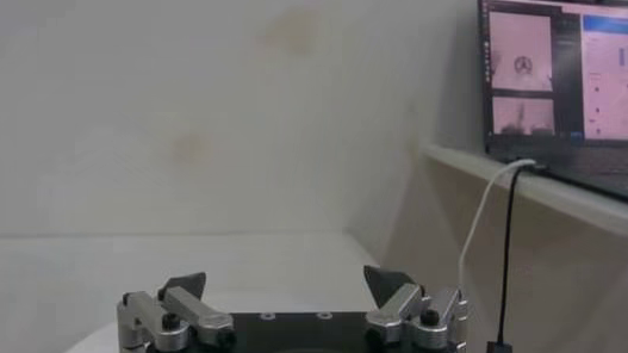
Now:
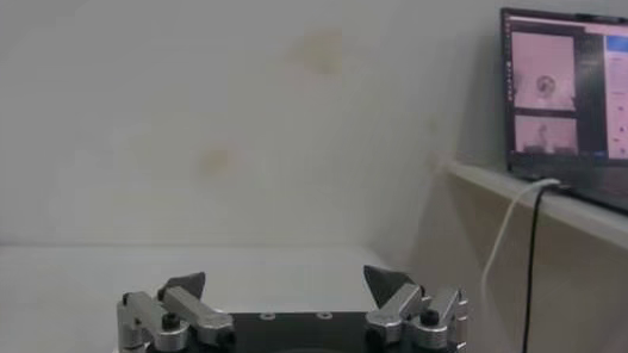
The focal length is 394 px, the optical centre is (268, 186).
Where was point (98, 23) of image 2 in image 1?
[61, 2]
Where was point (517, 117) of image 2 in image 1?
[495, 98]
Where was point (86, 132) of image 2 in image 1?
[53, 118]
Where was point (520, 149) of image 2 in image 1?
[497, 131]
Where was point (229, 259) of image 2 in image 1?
[206, 247]
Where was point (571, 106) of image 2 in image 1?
[548, 87]
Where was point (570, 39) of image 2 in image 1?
[547, 20]
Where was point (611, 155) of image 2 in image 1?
[587, 135]
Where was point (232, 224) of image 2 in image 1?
[209, 211]
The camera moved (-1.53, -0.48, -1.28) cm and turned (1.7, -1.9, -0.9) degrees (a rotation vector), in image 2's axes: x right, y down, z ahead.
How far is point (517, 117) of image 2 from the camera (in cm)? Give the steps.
Same point in image 1: (495, 98)
Lens distortion: small
Corrected for the turn = (495, 98) rotated by (-1.7, 1.9, 0.9) degrees = (513, 112)
Parallax in y = 112 - 117 = -5 px, too small to triangulate
Estimated depth ≈ 58.4 cm
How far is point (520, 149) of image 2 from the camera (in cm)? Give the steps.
Same point in image 1: (497, 131)
Lens distortion: small
Corrected for the turn = (497, 131) rotated by (-1.7, 1.9, 0.9) degrees = (515, 146)
Parallax in x = 515 - 520 = -5 px, too small to triangulate
Estimated depth ≈ 57.9 cm
